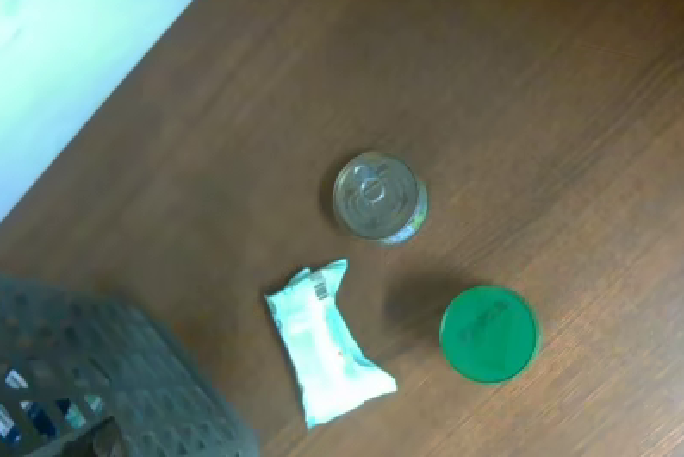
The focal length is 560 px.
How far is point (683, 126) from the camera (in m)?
0.440
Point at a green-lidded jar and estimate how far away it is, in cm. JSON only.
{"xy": [486, 333], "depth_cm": 37.5}
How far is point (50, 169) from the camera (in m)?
0.601
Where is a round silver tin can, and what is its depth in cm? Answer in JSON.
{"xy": [381, 200], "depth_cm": 46.3}
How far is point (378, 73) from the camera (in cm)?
51.6
